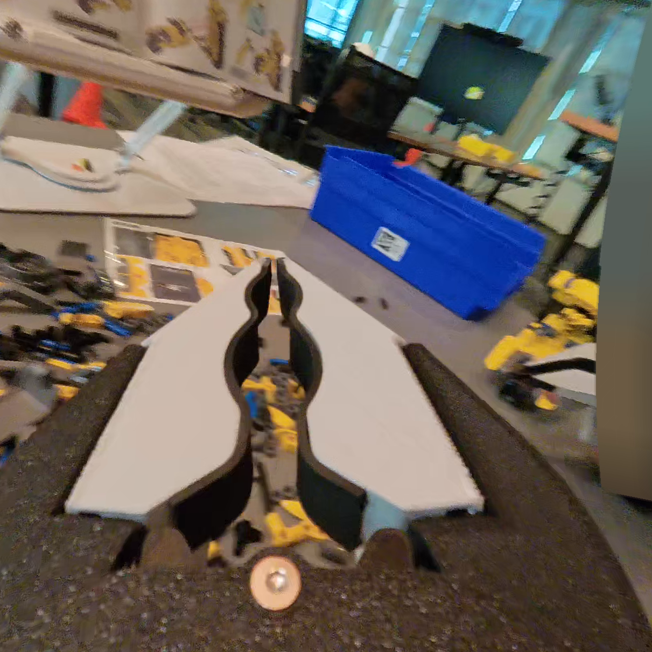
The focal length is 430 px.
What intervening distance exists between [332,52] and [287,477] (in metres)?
2.759

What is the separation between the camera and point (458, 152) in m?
3.759

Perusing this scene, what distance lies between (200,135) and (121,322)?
3.588 meters

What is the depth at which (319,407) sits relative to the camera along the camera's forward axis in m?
0.082

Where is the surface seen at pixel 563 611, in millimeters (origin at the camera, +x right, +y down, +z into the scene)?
(28, 34, 59)

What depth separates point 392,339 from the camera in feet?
0.330

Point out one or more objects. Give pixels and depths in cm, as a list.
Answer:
- white stand (51, 181): 39.2 cm
- blue bin (432, 237): 54.5 cm

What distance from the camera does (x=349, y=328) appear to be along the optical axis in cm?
10.2

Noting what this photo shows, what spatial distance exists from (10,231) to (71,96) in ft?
6.598

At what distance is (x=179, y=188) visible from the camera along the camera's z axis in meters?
0.522

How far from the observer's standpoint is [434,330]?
50.0 centimetres

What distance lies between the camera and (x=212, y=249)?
0.433m

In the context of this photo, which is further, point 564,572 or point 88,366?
point 88,366

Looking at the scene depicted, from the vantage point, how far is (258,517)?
22.3cm

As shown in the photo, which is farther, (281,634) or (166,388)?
(166,388)

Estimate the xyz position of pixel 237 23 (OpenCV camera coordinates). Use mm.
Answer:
(-84, -280, 378)

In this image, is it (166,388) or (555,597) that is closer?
(555,597)

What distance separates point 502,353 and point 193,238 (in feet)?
1.070
